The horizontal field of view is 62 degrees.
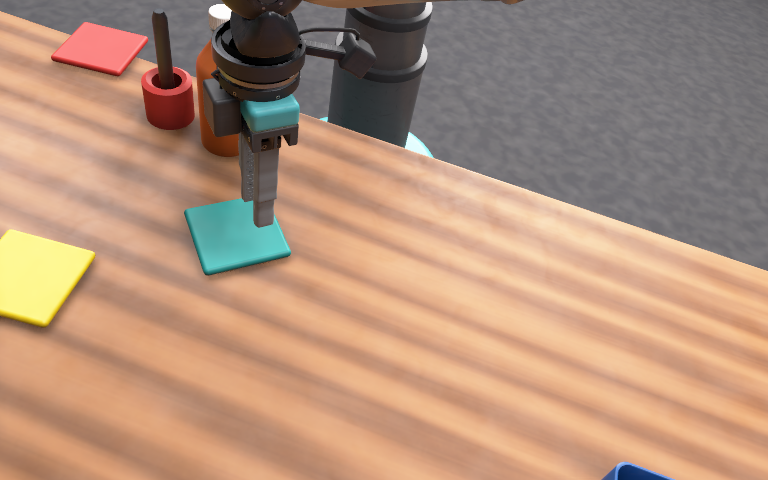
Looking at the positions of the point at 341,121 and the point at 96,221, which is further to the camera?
the point at 341,121

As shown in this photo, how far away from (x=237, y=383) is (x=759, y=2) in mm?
3364

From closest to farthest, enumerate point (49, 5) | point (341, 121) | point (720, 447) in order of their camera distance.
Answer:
point (720, 447) → point (341, 121) → point (49, 5)

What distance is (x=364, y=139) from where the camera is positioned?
2.644 feet

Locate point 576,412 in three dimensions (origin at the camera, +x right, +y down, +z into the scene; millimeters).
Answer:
(179, 161, 599)

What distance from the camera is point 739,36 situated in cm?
277.9

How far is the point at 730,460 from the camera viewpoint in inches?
23.26

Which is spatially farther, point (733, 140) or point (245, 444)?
point (733, 140)

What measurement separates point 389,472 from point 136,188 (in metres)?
0.402

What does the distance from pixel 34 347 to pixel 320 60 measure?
177.0 cm

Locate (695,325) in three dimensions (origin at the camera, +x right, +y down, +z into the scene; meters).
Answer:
(0.334, 0.092, 0.691)

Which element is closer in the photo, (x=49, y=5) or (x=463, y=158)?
(x=463, y=158)

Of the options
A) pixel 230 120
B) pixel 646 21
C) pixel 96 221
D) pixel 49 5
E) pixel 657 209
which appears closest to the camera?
pixel 230 120

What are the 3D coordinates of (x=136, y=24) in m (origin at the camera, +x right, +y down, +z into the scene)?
(-0.828, -0.721, 2.151)

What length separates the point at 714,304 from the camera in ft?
2.346

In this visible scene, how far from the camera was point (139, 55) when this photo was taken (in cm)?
204.5

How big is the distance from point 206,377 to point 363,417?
0.466ft

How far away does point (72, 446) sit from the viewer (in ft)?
1.667

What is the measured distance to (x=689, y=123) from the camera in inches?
89.71

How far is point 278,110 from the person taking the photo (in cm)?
48.6

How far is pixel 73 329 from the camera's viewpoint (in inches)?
22.61

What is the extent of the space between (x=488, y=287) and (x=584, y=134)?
1611 millimetres

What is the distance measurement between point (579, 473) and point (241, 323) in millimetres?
332
